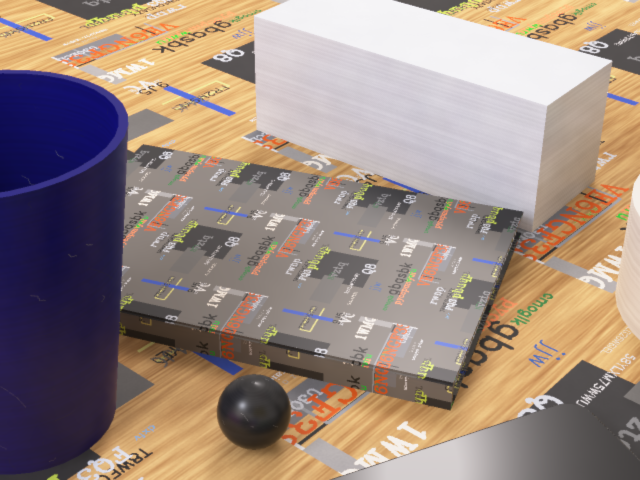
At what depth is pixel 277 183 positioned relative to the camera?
54.4cm

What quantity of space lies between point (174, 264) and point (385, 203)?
104mm

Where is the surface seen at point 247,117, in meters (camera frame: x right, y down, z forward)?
(-0.039, -0.066, 0.631)

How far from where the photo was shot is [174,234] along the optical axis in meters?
0.505

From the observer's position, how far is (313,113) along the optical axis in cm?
58.7

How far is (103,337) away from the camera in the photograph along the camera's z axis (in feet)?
1.269

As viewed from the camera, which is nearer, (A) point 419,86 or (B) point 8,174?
(B) point 8,174

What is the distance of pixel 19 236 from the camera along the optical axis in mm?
337

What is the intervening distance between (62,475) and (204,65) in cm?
34.6

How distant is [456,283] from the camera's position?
47.4 cm

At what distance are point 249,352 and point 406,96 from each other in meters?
0.163

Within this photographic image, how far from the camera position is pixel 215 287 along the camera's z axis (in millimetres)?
471

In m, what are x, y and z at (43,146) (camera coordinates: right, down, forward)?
(-0.097, -0.033, 0.409)

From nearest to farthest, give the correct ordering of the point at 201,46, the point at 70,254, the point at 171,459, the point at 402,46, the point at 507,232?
the point at 70,254, the point at 171,459, the point at 507,232, the point at 402,46, the point at 201,46

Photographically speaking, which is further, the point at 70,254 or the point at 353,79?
the point at 353,79

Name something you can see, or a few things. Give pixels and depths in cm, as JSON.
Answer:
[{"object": "block", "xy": [433, 101], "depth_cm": 53.6}, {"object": "book", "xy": [310, 272], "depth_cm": 48.0}]

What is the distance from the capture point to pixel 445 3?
0.779m

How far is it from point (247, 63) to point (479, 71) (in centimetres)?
20.3
